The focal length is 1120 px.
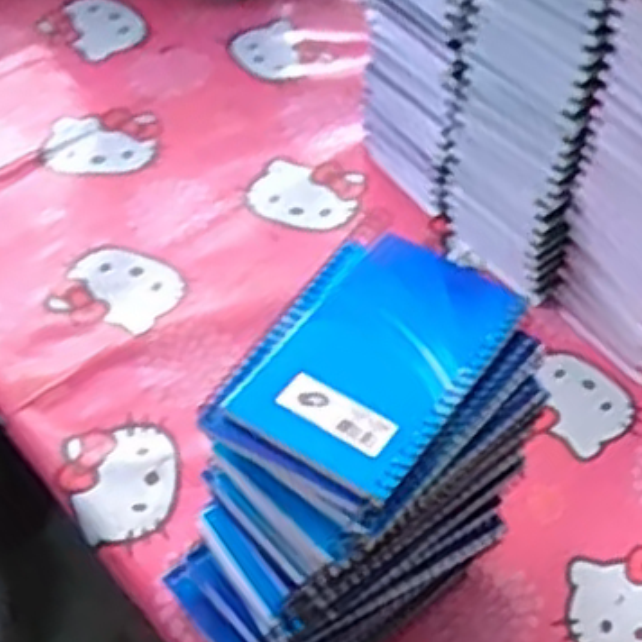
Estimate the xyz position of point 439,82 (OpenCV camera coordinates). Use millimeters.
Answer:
(79, -157, 747)

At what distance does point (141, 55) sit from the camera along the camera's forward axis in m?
0.920

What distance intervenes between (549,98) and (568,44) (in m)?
0.045

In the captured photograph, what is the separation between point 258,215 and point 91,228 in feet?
0.377

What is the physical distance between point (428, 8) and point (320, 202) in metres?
0.170

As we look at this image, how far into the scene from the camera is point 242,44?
0.931 metres

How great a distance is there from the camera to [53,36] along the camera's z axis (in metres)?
0.933

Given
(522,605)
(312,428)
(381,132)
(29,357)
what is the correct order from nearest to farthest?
(312,428)
(522,605)
(29,357)
(381,132)

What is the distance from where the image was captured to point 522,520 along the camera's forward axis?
2.137 feet

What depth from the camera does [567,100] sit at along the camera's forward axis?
63.9 cm

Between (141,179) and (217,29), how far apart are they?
0.173m

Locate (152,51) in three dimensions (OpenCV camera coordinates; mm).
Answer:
(-130, -211, 921)

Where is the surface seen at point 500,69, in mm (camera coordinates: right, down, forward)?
(109, -151, 680)

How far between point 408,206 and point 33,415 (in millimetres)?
321

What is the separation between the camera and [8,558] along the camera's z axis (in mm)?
1375

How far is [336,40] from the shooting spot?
946mm

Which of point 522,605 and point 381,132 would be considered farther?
point 381,132

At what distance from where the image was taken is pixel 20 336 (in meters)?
0.747

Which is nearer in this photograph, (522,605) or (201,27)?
(522,605)

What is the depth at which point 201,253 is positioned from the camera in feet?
2.626

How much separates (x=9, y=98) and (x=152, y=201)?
0.502 ft

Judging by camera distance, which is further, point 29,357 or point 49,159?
point 49,159

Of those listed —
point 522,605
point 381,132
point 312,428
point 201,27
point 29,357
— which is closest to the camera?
point 312,428
